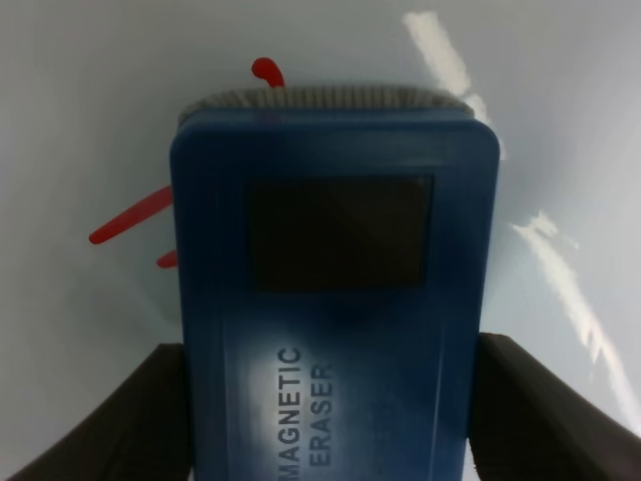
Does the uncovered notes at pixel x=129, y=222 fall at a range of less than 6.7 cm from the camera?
No.
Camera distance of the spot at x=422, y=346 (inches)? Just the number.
4.3
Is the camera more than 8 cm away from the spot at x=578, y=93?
Yes.
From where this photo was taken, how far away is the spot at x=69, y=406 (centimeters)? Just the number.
13.6
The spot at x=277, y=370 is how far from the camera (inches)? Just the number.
4.2
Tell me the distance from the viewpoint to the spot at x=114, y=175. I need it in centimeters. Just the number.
11.7
